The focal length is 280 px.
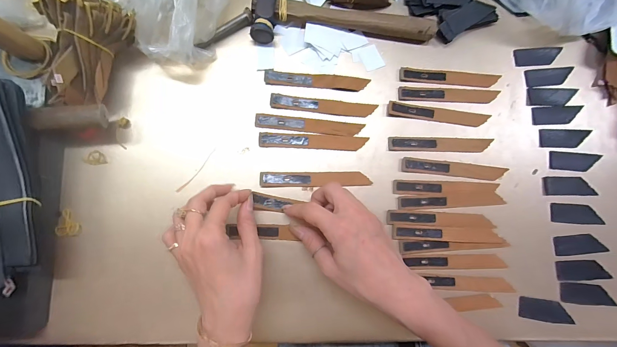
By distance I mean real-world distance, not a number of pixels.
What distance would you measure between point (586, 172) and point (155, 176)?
20.24 inches

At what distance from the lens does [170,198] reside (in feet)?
1.021

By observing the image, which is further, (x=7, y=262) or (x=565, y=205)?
(x=565, y=205)

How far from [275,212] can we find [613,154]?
1.398ft

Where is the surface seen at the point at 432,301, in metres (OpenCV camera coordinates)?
(0.111, 0.114, 0.252)

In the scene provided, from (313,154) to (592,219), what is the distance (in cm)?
34.1

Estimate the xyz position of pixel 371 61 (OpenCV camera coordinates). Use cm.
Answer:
(7.7, -13.7, 34.3)

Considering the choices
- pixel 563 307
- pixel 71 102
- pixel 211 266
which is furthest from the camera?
pixel 563 307

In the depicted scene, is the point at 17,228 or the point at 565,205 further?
the point at 565,205

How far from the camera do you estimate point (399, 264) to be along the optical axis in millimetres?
257

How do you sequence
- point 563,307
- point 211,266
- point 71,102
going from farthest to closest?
point 563,307, point 71,102, point 211,266

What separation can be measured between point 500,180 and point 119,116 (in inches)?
17.51

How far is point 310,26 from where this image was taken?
1.100 feet

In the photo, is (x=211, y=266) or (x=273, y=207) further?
(x=273, y=207)

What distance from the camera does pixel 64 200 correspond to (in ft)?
0.993

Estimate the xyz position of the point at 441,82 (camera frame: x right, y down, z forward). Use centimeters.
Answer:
(16.4, -11.3, 34.7)

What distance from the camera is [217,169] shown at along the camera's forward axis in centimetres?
32.0

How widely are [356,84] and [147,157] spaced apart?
0.255 metres

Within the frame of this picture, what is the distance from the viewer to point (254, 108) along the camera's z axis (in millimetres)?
328

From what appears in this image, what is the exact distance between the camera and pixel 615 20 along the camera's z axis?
0.351 m

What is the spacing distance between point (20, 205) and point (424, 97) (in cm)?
43.1

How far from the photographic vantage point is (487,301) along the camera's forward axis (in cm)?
31.6

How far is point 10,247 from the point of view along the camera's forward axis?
0.252m
